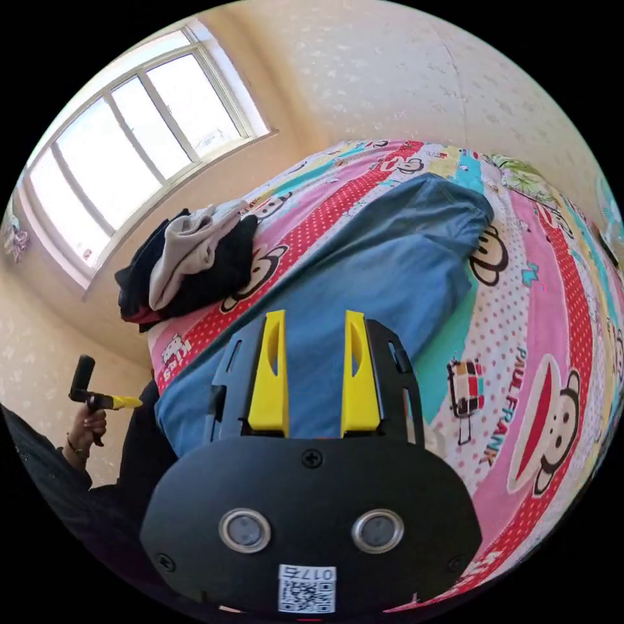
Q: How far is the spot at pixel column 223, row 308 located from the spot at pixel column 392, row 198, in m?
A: Just about 0.476 m.
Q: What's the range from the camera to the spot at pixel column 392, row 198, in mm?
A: Somewhere near 369 mm.
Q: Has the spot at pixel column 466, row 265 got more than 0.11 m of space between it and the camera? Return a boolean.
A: true
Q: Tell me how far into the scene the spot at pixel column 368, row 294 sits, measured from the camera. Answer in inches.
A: Roughly 10.7 in.
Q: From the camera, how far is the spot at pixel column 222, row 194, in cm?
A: About 102.0 cm.
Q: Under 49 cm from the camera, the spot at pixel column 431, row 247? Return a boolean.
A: true
